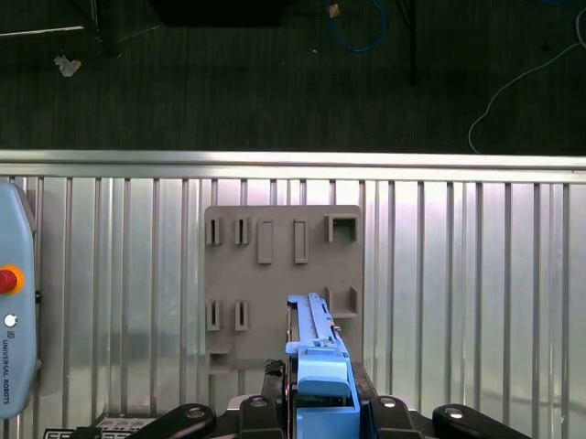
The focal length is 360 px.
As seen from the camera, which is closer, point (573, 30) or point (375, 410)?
point (375, 410)

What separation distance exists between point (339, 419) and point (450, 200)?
439 mm

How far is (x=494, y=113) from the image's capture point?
51.99 inches

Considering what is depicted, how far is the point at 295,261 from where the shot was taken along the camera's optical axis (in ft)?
1.55

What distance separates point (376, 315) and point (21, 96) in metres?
1.50

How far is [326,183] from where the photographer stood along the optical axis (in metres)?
0.49

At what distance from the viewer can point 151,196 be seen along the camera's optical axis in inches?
19.24

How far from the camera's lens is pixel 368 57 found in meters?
1.32

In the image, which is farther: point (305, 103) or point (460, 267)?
point (305, 103)

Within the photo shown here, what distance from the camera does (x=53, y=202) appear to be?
0.49 m

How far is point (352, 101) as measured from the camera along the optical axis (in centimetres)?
131.5

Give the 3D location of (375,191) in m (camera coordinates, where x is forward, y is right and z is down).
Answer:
(0.490, 0.112, -0.044)

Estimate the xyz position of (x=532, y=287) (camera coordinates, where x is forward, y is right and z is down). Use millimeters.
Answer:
(490, 327, 87)

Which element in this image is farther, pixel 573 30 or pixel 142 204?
pixel 573 30

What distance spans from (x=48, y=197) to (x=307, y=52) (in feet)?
3.57

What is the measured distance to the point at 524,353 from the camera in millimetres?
489

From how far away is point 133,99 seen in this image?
1313mm

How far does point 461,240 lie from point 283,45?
1099 millimetres

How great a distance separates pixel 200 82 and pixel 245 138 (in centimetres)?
26.3

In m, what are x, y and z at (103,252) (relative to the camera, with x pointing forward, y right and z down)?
(0.488, -0.257, 0.039)

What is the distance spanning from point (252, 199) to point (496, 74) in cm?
127.4

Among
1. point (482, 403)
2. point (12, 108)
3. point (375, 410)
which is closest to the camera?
point (375, 410)

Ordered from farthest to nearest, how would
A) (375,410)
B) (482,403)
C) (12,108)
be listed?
(12,108), (482,403), (375,410)
